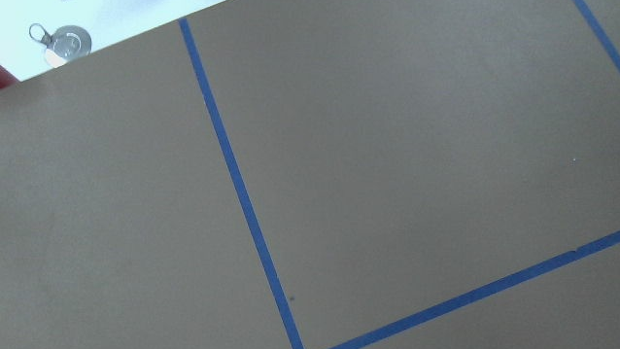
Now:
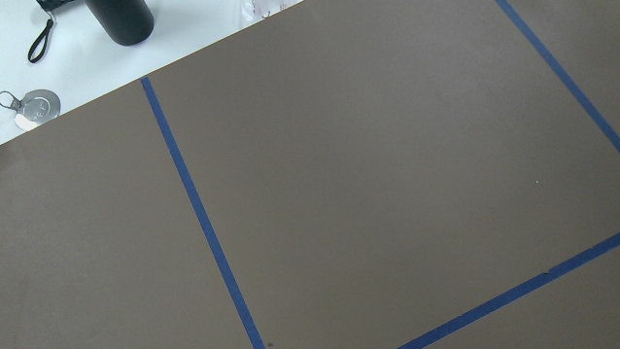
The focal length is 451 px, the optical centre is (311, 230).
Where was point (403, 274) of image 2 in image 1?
[430, 240]
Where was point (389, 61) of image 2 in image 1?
[434, 23]
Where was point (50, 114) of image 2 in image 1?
[80, 51]
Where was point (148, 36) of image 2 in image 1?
out of view
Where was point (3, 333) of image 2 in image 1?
[28, 265]
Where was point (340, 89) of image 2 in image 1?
[382, 48]
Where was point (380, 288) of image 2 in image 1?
[406, 252]
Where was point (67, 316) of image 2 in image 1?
[92, 253]
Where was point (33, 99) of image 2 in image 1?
[64, 35]
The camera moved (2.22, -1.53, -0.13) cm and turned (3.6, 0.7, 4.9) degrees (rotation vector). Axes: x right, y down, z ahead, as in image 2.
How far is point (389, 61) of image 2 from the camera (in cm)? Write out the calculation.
Match in image 1: (434, 23)
Lens distortion: small
With the camera's turn undone = (434, 23) rotated by (-3.6, -0.7, -4.9) degrees = (409, 48)
Parallax in x = 409 - 389 = 20 px
Pixels from centre = 409 - 311 = 98 px
Depth = (focal length * move right - pixels from centre * move ahead) / parallax = (451 * 2.22 - 98 * (-0.13)) / 20 = (1001.22 - (-12.74)) / 20 = 1013.96 / 20 = 50.7 cm
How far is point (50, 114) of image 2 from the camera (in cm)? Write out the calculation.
Match in image 1: (80, 51)
Lens distortion: small
With the camera's turn undone = (80, 51) rotated by (-3.6, -0.7, -4.9) degrees = (65, 102)
Parallax in x = 65 - 50 = 15 px
Pixels from centre = 65 - 311 = -246 px
Depth = (focal length * move right - pixels from centre * move ahead) / parallax = (451 * 2.22 - (-246) * (-0.13)) / 15 = (1001.22 - 31.98) / 15 = 969.24 / 15 = 64.6 cm
